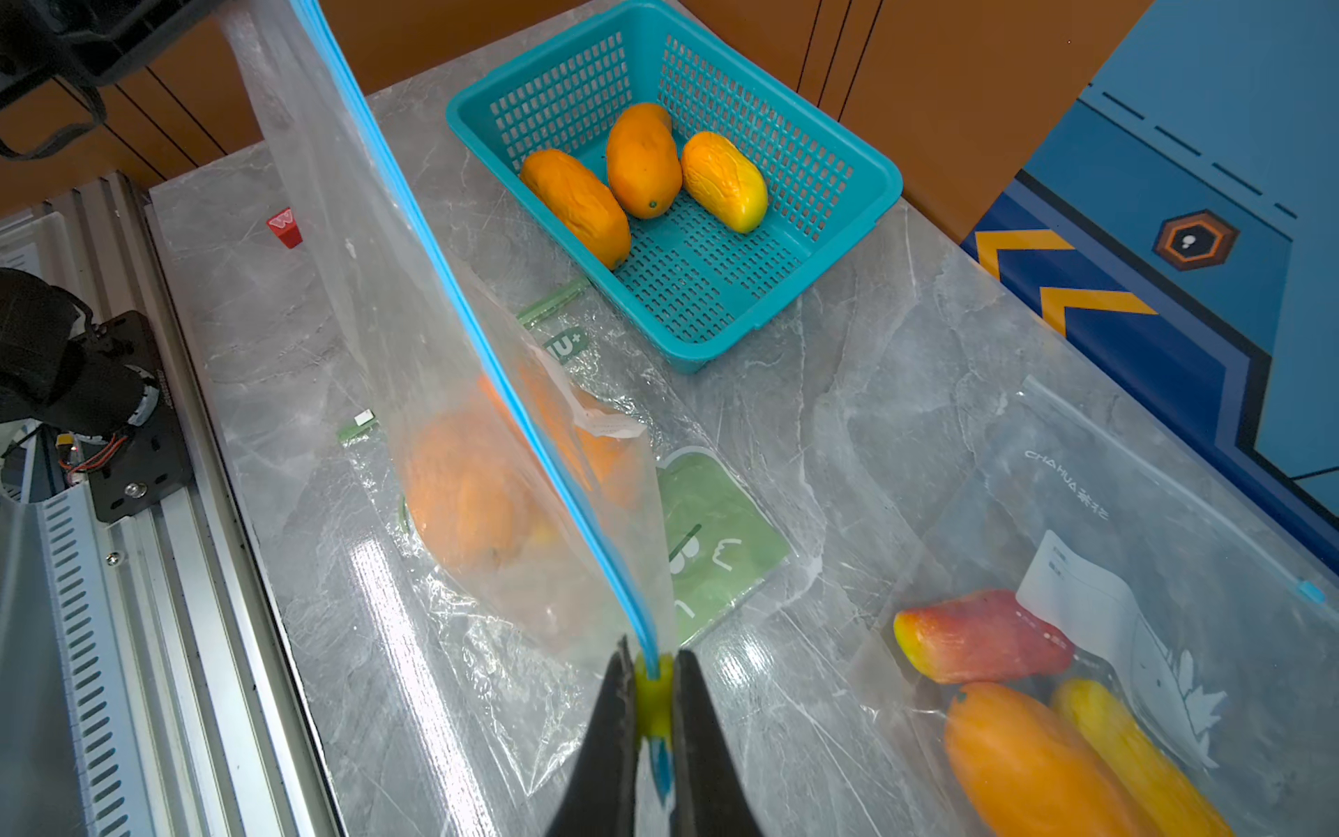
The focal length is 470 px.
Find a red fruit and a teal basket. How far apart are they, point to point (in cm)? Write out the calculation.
Red fruit: at (973, 637), depth: about 31.9 cm
Teal basket: at (704, 283), depth: about 48.1 cm
Gap in the image plane: about 31.3 cm
Depth gap = 48.1 - 31.9 = 16.2 cm
Distance = sqrt(gap in the image plane^2 + depth gap^2) = sqrt(31.3^2 + 16.2^2) = 35.2 cm
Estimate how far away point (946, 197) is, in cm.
51.3
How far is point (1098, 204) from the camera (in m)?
0.406
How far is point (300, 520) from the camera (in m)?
0.395
